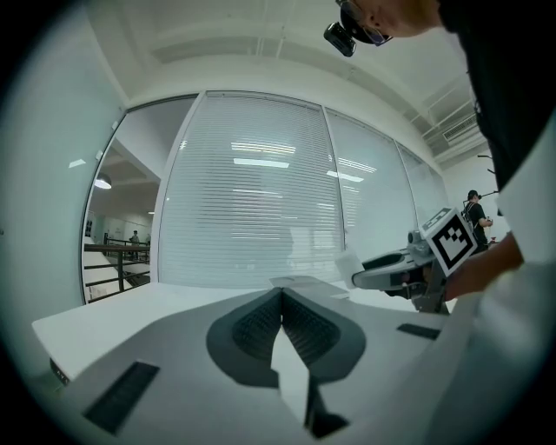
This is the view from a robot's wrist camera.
camera to point [367, 181] distance pls
Answer in a sentence.
Point [367, 181] appears at a camera distance of 88.6 cm.

Is point [234, 177] less than 40 cm out from the lens? Answer yes or no.
No.

Find the depth of point [304, 229]. Answer in a sentence.
In this image, the depth of point [304, 229] is roughly 72.5 cm.

nearer the camera? point [365, 243] or point [203, 180]
Answer in a sentence.
Of point [365, 243] and point [203, 180], the shallower in depth is point [203, 180].

